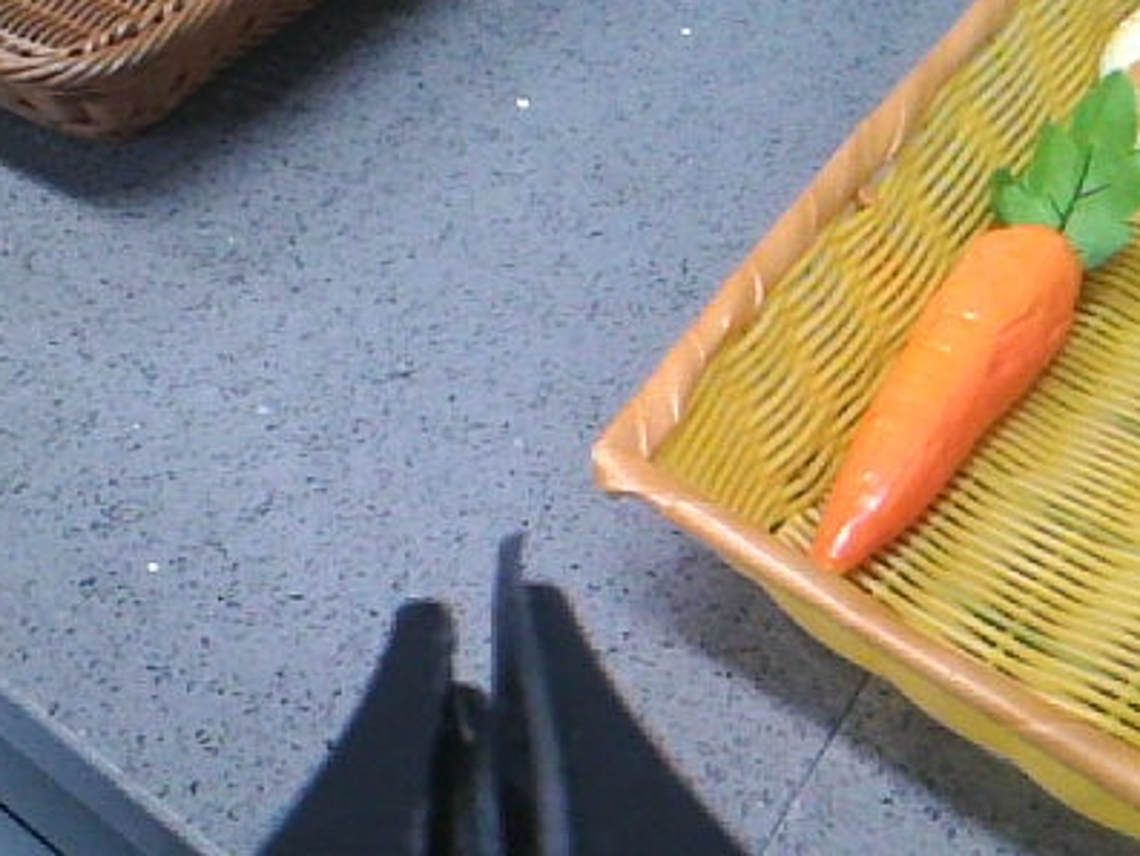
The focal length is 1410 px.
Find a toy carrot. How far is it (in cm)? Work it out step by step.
Position in the image: (994, 323)
Opposite edges: (935, 296), (1047, 365)
Apparent span = sqrt((1047 - 935)^2 + (365 - 296)^2) = 132 px
True span: about 3.7 cm
Depth = focal length * true span / apparent span = 1410 * 3.7 / 132 = 39.5 cm
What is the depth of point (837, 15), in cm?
59.2
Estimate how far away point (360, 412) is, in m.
0.44
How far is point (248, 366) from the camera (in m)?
0.45
